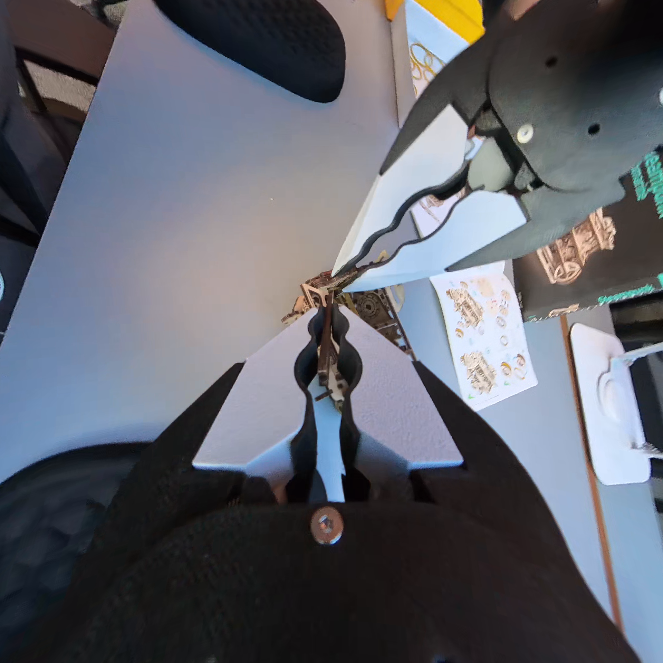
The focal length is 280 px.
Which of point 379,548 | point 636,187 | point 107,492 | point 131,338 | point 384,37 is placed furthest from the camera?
point 384,37

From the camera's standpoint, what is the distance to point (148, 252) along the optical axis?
19.2 cm

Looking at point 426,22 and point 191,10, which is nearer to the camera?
point 191,10

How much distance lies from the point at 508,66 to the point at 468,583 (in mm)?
169

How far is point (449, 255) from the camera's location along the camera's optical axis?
0.145m

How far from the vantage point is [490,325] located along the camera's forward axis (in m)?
0.337

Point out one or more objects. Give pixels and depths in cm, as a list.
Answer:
- white instruction booklet (484, 340): 32.7 cm
- black quilted oval cushion (258, 46): 25.4 cm

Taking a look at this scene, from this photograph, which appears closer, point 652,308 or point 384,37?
point 384,37

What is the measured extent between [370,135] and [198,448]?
14.59 inches

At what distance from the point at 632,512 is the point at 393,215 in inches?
22.15

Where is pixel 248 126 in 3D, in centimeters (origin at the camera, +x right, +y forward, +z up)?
(-7.5, 25.2, 18.6)

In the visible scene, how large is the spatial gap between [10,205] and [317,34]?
0.319 meters

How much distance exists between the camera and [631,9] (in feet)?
0.314

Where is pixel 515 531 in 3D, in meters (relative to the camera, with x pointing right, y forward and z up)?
(0.035, 0.053, -0.038)

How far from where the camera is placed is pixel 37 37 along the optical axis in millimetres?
284

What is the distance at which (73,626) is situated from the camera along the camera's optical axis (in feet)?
0.138

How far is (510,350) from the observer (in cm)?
34.7

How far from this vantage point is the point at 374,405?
7.9 cm
